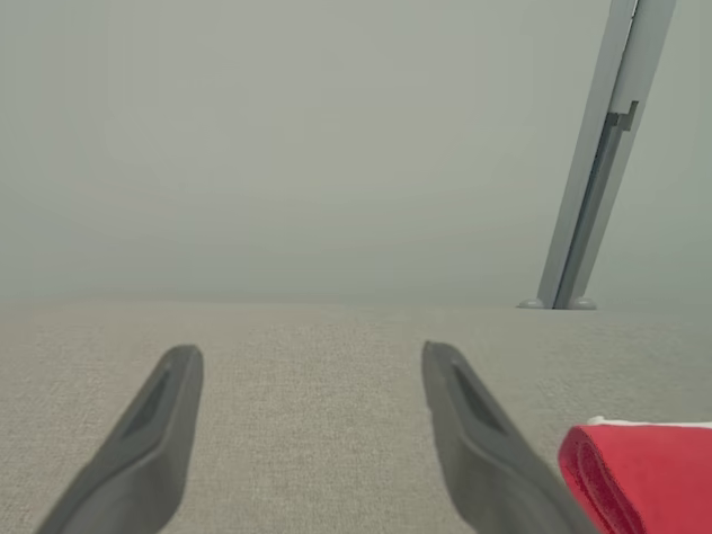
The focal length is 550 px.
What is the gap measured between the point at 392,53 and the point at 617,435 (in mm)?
513

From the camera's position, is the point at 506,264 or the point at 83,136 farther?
the point at 506,264

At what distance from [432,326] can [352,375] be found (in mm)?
98

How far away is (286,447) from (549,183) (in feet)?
1.844

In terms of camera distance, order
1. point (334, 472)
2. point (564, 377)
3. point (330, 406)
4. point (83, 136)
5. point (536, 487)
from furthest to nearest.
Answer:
1. point (83, 136)
2. point (564, 377)
3. point (330, 406)
4. point (334, 472)
5. point (536, 487)

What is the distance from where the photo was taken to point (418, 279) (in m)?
0.750

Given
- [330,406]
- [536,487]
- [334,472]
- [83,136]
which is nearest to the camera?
[536,487]

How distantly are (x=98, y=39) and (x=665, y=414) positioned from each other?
2.064 feet

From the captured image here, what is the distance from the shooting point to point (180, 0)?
1.956 ft

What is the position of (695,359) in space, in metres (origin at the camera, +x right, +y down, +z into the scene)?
(0.240, 0.066, 0.395)

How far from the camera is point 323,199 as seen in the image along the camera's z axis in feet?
2.279

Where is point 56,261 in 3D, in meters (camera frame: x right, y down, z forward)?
(-0.379, -0.007, 0.679)

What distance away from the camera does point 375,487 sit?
254 mm

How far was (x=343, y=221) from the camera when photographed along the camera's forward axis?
2.321 feet

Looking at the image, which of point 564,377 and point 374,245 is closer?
point 564,377

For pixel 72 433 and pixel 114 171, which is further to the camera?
pixel 114 171

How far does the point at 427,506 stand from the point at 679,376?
22.3 cm

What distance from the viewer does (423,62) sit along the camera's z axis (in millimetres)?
651

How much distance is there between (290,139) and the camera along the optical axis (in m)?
0.663

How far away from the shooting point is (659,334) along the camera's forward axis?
17.19 inches

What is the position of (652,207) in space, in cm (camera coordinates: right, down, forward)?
(38.8, -7.6, 75.0)

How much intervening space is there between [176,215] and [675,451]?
23.15 inches

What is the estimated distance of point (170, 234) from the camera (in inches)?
27.04
